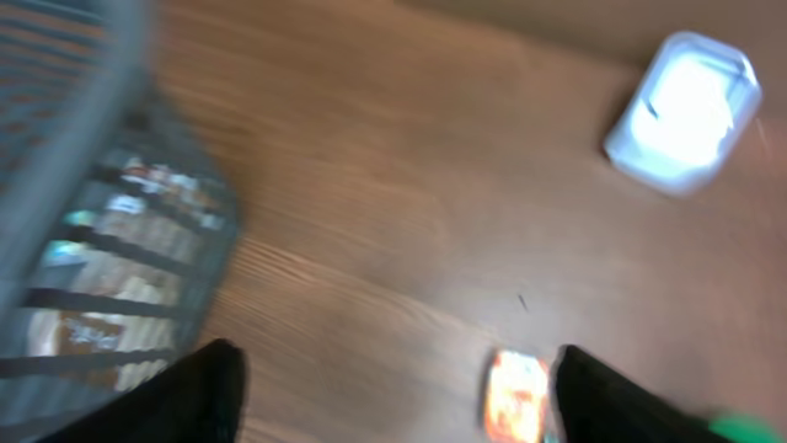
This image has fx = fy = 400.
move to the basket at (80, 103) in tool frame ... left by 15 centimeters / up by 4 centimeters / forward by 12 centimeters
